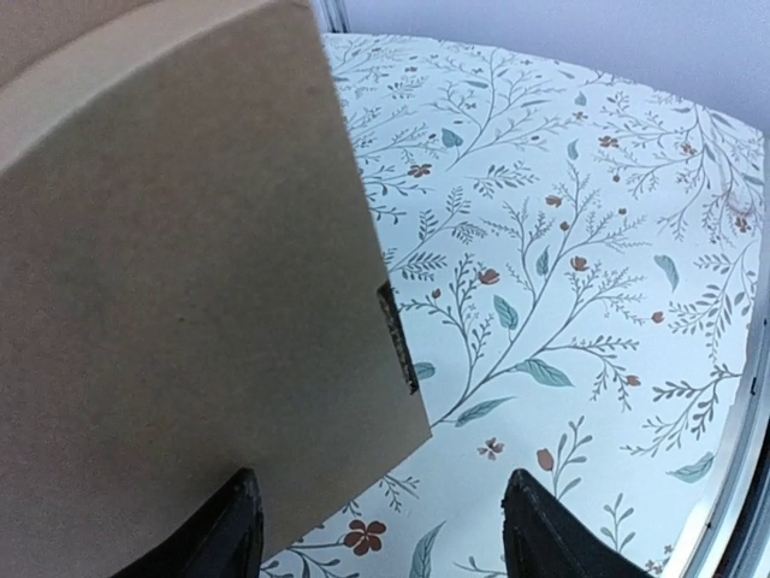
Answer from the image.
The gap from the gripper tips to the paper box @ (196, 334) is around 6.1 cm.
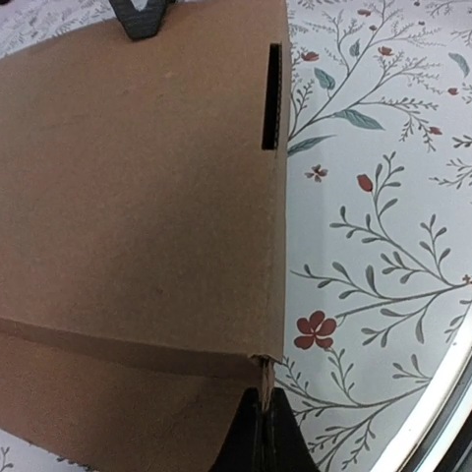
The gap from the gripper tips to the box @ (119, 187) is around 8.4 cm.
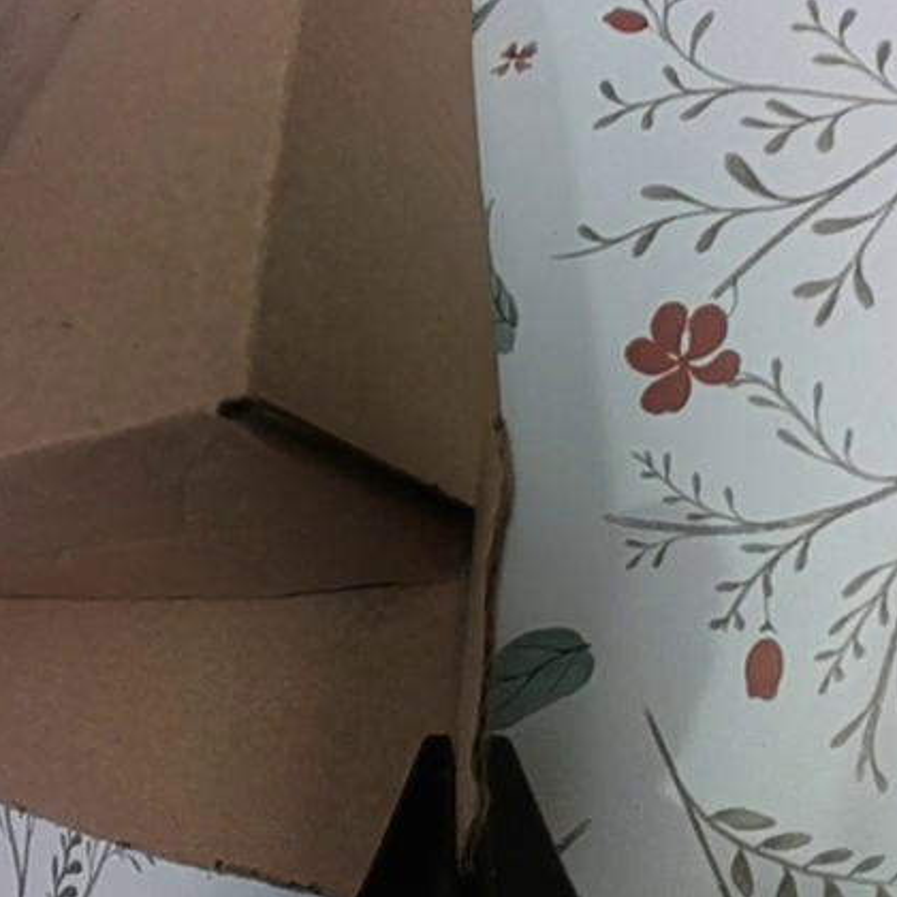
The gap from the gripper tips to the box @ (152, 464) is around 5.9 cm.
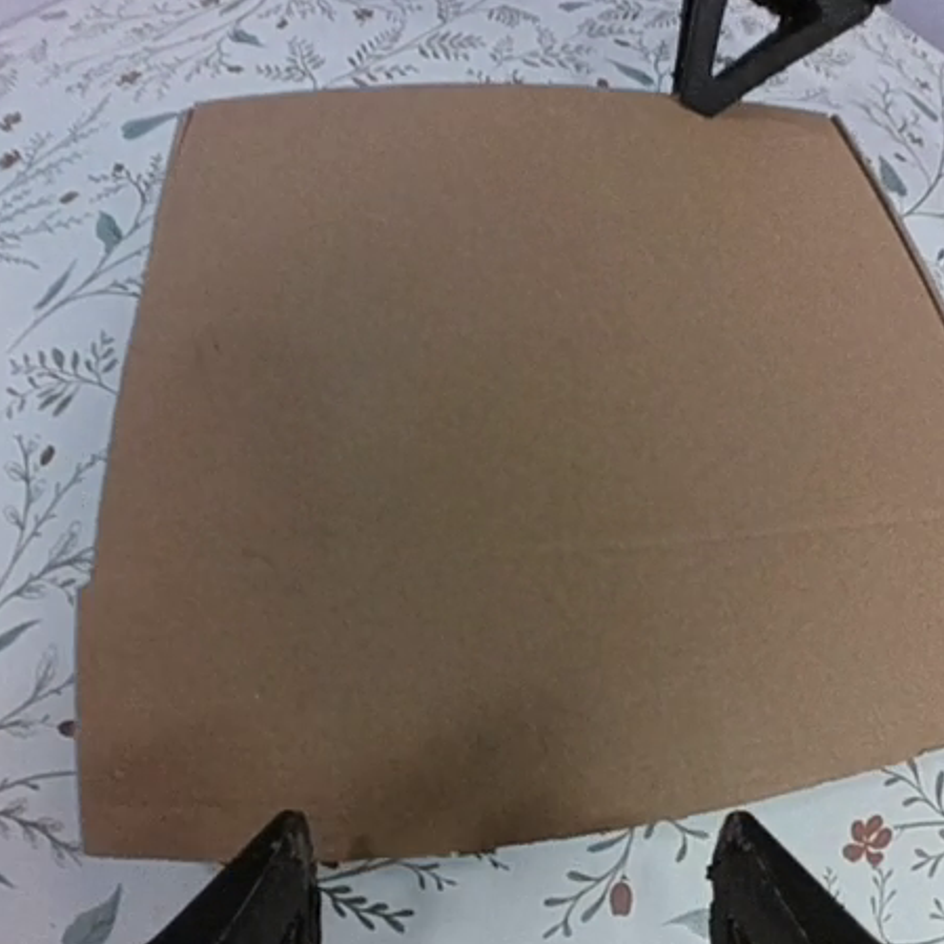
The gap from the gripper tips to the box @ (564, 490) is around 9.0 cm.
